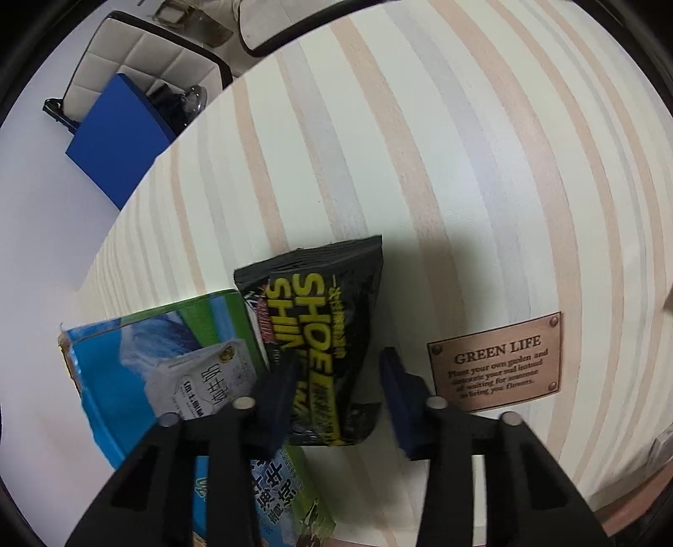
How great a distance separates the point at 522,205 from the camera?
75mm

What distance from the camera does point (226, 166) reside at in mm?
120

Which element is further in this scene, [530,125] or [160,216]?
[160,216]

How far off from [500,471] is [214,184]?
0.180 meters

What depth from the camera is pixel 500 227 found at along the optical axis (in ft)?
0.262

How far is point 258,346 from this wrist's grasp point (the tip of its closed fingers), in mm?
48

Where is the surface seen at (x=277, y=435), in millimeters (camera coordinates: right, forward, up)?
(-21, 73, -50)

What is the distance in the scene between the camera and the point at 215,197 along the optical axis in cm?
12.6

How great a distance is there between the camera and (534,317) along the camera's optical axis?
3.16 inches

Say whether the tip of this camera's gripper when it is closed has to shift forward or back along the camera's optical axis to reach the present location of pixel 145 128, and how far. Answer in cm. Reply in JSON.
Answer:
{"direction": "forward", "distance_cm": 28.1}

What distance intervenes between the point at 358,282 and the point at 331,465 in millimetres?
127

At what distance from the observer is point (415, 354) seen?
4.05 inches

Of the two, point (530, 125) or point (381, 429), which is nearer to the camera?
point (530, 125)

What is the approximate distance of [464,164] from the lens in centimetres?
8.0

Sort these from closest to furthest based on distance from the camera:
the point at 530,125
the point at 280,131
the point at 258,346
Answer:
1. the point at 530,125
2. the point at 280,131
3. the point at 258,346

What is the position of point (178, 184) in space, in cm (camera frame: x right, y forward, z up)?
(-10.6, 13.8, 6.7)

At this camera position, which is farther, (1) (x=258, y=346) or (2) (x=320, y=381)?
(1) (x=258, y=346)

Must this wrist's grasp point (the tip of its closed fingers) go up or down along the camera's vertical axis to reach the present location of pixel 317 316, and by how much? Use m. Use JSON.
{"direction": "up", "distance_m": 0.023}

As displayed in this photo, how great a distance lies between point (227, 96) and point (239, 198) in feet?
0.230

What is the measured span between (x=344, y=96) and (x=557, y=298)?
122mm

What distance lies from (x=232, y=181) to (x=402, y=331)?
0.366 feet

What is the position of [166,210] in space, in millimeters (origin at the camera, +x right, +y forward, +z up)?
(-122, 147, 53)

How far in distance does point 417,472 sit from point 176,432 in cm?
12.6

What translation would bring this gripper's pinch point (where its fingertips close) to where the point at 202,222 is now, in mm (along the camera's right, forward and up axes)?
(-80, 3, 72)

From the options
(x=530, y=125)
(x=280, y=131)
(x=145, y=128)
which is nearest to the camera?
(x=530, y=125)

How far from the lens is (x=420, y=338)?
0.101 m

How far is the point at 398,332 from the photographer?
10.3 centimetres
